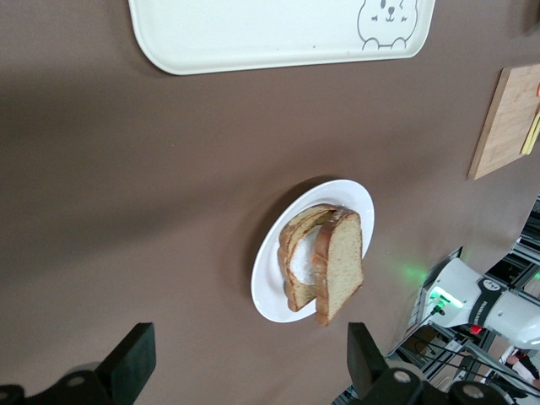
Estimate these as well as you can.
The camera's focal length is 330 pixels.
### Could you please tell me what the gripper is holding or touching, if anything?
Nothing, it looks empty

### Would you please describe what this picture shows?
Two slices of bread with something white between them sit on a white oval plate on a brown surface, with a white tray with a cartoon animal drawing, part of a wooden board, a white robot arm and dark gripper fingers around the edges.

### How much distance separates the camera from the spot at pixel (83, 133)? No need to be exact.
The camera is 0.25 meters from the spot at pixel (83, 133).

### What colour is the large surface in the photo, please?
Brown

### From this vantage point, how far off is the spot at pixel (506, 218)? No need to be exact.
1.09 meters, roughly.

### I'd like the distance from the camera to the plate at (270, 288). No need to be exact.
That's 0.44 meters.

